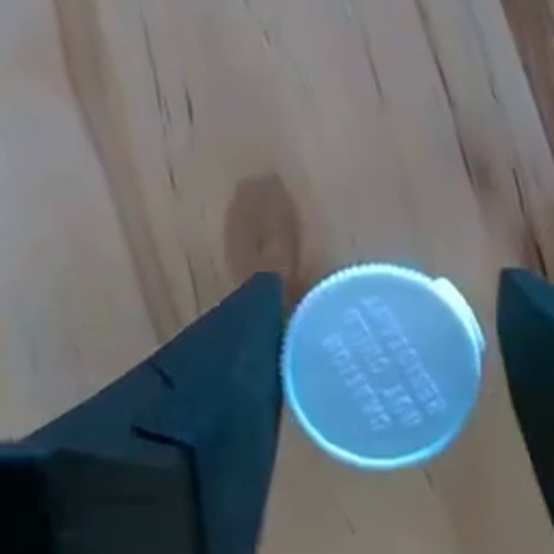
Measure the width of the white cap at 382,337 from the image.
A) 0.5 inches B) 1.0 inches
B

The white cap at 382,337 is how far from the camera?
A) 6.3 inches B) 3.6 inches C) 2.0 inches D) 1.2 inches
B

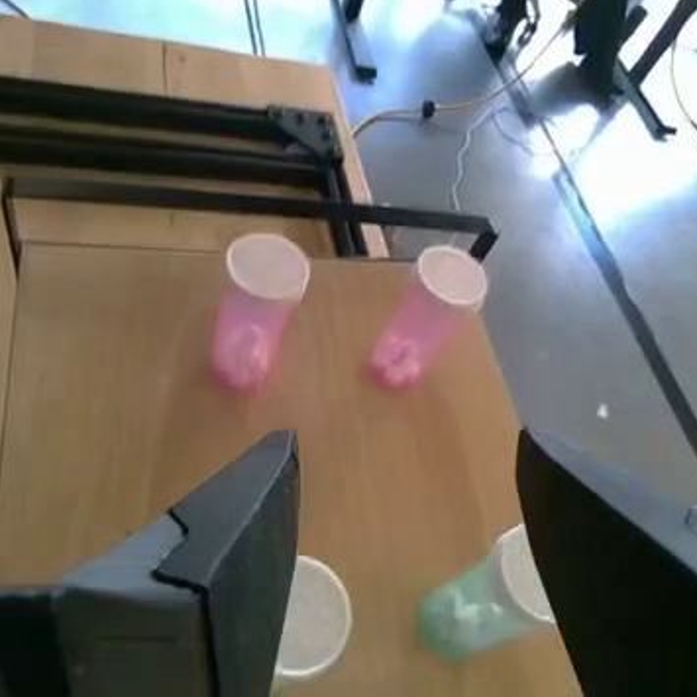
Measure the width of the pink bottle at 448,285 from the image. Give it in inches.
0.9 inches

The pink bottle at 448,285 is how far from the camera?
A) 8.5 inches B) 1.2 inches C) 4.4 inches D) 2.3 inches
A

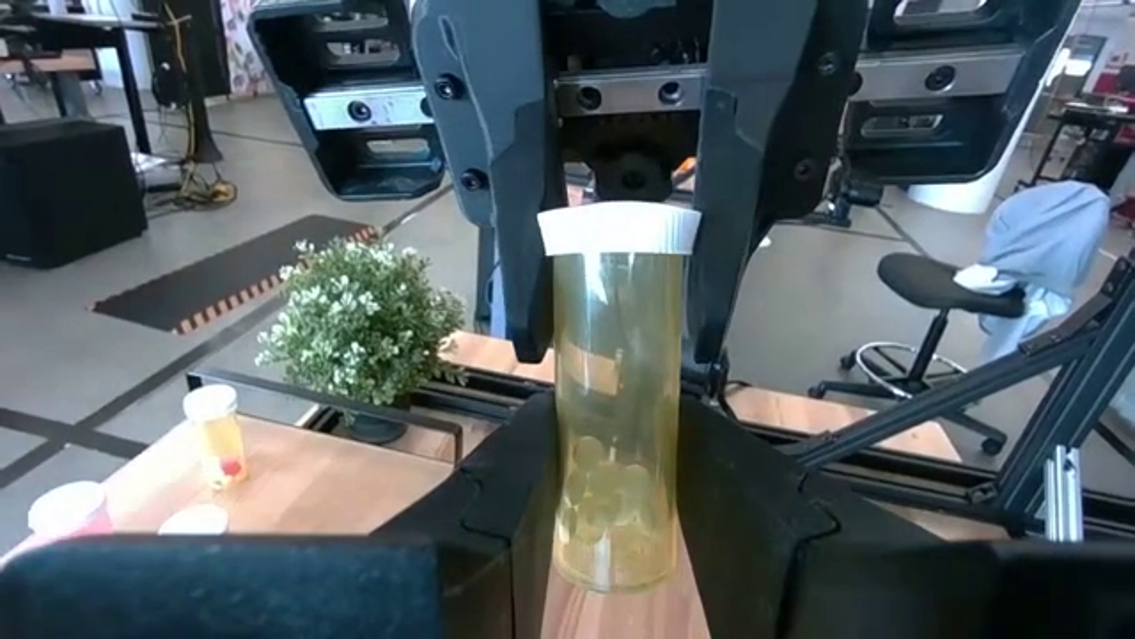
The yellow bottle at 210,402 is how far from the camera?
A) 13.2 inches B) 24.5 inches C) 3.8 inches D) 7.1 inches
A

